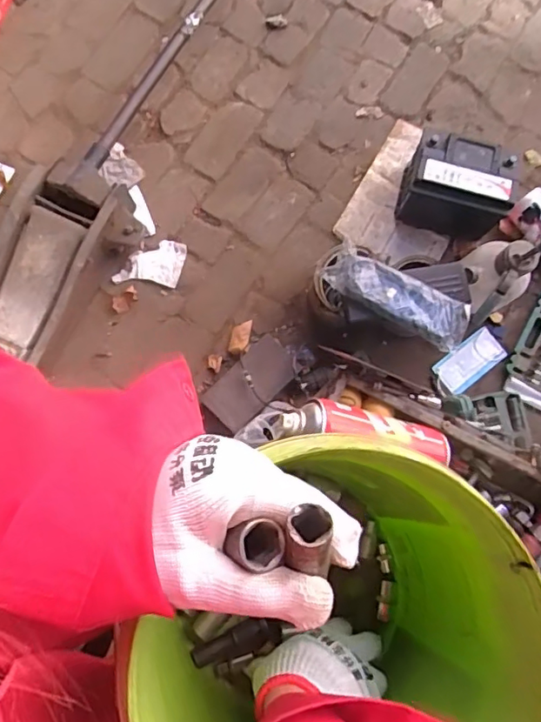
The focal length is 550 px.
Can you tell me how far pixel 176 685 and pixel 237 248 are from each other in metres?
1.056

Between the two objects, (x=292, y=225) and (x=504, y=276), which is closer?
(x=504, y=276)

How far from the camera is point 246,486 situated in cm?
25.9

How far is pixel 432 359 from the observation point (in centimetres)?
130.7

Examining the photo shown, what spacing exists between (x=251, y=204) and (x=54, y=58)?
62.9 cm

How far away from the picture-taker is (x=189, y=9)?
1.390 metres

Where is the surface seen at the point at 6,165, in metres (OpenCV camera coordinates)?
(-0.638, -0.472, 1.341)

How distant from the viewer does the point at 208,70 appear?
1.423 meters

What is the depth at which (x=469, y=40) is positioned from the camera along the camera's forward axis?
1.480 m

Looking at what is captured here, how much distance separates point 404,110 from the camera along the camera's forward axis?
4.668ft

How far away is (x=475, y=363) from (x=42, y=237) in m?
1.031

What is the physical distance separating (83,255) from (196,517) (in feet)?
3.473

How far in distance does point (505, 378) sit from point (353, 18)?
103.0 centimetres

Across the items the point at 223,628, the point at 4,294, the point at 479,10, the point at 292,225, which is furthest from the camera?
the point at 479,10

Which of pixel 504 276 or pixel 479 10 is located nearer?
pixel 504 276

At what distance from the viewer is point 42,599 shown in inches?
10.36

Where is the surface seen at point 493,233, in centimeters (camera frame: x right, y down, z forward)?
(53.9, -30.8, 134.1)

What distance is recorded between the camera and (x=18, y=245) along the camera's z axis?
1230mm

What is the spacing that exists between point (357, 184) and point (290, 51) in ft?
1.327

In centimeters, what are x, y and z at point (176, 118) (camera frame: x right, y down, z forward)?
(-24.0, -61.6, 141.0)

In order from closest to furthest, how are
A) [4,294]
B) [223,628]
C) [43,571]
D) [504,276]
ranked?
[43,571] < [223,628] < [504,276] < [4,294]

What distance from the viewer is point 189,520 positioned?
259 mm

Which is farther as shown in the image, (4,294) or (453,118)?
(453,118)
